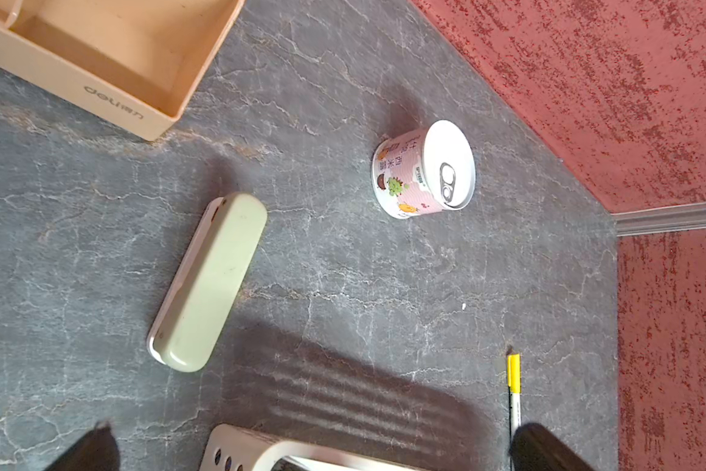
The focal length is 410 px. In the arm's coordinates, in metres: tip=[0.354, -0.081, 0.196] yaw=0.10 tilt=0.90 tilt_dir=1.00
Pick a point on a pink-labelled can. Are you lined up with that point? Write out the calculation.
Pink-labelled can: at (422, 164)
Where the gripper would land if it went straight down: (117, 358)
Gap right in the picture ~ 0.210 m
Gap up in the picture ~ 0.135 m
Picture right, in the arm's axes = (cos(yaw), sin(yaw)) = (cos(0.10), sin(0.10)) = (0.995, 0.100)
Picture up, in the arm's axes = (-sin(yaw), cos(yaw)) = (-0.100, 0.995)
Move = gap right * picture right + gap up * picture up = 0.210 * (0.995, 0.100) + 0.135 * (-0.100, 0.995) = (0.195, 0.155) m
New position = tip + move = (0.354, -0.081) + (0.195, 0.155) = (0.549, 0.074) m
Length of the move = sqrt(0.195**2 + 0.155**2) = 0.249 m
Lined up (within 0.02 m)? 0.249 >= 0.02, so no
